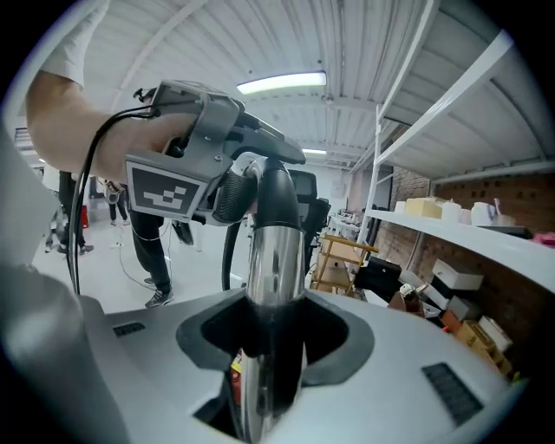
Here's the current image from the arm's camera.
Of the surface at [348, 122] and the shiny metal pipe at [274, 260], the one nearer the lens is the shiny metal pipe at [274, 260].
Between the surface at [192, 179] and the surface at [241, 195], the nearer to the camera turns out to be the surface at [192, 179].
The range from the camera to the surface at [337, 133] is 2755 mm.
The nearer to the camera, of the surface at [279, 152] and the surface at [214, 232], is the surface at [279, 152].
